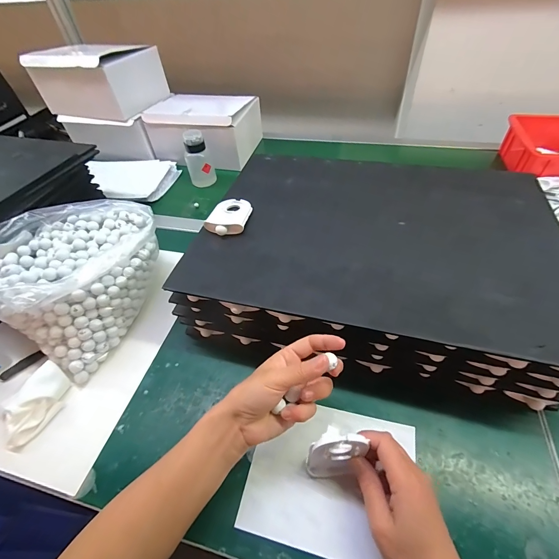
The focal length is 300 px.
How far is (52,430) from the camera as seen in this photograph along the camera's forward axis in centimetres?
37.0

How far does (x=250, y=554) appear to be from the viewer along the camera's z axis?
282 millimetres

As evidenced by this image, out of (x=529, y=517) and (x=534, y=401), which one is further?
(x=534, y=401)

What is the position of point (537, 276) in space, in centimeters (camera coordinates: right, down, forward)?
(29.8, -0.4, 34.7)

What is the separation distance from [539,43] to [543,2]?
0.094 m

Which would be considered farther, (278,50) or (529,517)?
(278,50)

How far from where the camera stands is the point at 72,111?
74.6cm

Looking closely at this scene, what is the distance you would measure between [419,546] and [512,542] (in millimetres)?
115

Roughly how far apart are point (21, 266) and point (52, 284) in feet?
0.296

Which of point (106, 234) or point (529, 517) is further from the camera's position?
point (106, 234)

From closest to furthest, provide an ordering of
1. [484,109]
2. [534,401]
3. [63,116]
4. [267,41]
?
1. [534,401]
2. [63,116]
3. [484,109]
4. [267,41]

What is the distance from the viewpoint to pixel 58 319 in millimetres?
386

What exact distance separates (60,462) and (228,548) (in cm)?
23.1

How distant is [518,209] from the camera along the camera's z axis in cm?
42.3

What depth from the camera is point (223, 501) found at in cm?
31.0

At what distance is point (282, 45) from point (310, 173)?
1301 mm

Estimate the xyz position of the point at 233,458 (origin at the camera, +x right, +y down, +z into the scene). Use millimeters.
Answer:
(-44, 171, 288)

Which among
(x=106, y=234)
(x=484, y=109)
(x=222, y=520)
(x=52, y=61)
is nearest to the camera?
(x=222, y=520)

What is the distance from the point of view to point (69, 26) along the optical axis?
0.776 meters

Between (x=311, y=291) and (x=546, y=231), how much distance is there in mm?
329

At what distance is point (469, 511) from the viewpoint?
0.975ft

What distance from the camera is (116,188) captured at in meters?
0.735

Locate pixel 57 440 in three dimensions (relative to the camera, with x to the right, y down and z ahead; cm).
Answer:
(-27.3, 19.8, 37.0)
